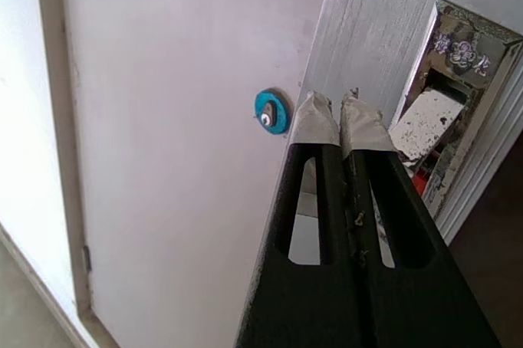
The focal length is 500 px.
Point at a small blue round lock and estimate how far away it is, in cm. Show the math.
Location: (271, 106)
Opposite edges: (261, 91), (282, 133)
Apparent size = √((282 − 261)² + (133 − 91)²) = 47 px
Actual size ≈ 5.2 cm
Depth = focal length × actual size ÷ apparent size = 500 × 5.2 ÷ 47 = 55.3 cm
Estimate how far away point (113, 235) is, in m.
1.010
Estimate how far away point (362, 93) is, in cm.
19.3
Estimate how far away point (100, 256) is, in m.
1.101
